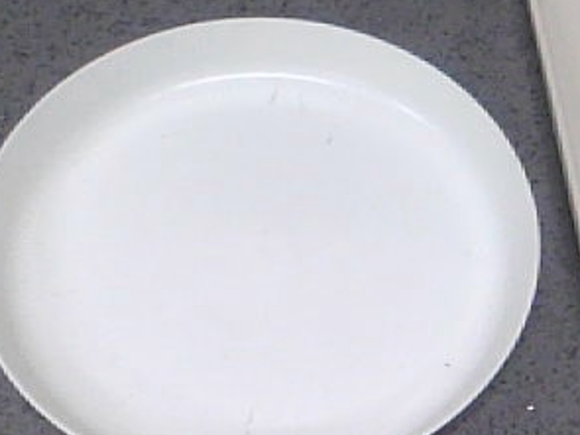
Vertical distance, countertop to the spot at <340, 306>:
0.0 centimeters
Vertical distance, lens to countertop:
27.5 centimeters
